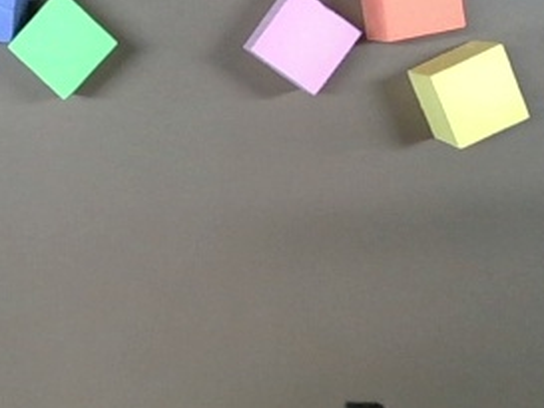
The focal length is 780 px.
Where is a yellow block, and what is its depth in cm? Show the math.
Position in the image: (467, 90)
Opposite edges: (425, 112), (513, 75)
Apparent size = √((513 − 425)² + (112 − 75)²) = 95 px
True size ≈ 7.1 cm
Distance = focal length × true size ÷ apparent size = 780 × 7.1 ÷ 95 = 58.3 cm
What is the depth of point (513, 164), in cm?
66.7
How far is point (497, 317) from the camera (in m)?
0.69
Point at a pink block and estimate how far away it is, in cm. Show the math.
Position in the image: (303, 40)
Opposite edges: (268, 15), (337, 64)
Apparent size = √((337 − 268)² + (64 − 15)²) = 85 px
True size ≈ 6.6 cm
Distance = focal length × true size ÷ apparent size = 780 × 6.6 ÷ 85 = 60.6 cm
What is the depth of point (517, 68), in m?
0.65
